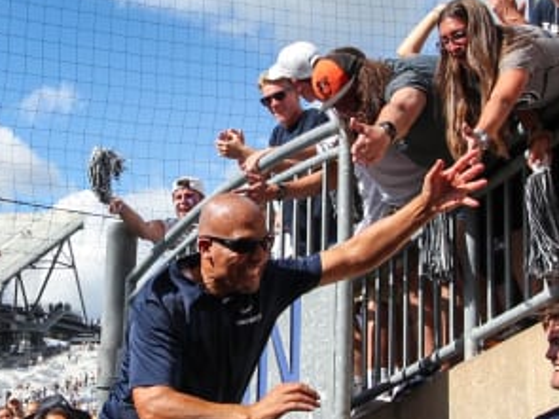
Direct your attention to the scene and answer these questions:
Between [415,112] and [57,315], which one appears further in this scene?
[57,315]

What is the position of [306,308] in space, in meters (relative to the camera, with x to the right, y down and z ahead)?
(0.13, 0.49, 5.67)

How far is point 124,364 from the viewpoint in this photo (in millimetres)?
4702

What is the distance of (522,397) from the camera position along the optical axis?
4926 mm

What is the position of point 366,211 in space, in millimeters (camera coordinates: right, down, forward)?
(449, 10, 5864)

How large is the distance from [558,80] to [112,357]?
3823 millimetres

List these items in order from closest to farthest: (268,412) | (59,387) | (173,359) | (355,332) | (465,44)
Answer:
(268,412) < (173,359) < (465,44) < (355,332) < (59,387)

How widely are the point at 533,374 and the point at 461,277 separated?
3.07ft

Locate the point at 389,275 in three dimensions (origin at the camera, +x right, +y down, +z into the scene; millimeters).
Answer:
(593, 357, 6129)

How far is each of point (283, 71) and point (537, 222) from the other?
2.12 meters

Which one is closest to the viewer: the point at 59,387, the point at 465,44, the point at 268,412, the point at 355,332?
the point at 268,412

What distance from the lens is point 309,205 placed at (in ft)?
20.1

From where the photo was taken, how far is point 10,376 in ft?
141

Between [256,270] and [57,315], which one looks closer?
[256,270]

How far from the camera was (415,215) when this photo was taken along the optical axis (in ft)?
14.8

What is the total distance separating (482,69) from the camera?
4926 millimetres

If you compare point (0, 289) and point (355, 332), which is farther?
point (0, 289)

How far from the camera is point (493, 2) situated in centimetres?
571

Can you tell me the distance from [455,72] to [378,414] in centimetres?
196

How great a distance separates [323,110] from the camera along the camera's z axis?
19.6 feet

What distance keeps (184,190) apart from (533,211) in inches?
116

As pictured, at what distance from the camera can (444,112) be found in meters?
5.29

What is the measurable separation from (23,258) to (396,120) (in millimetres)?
45088
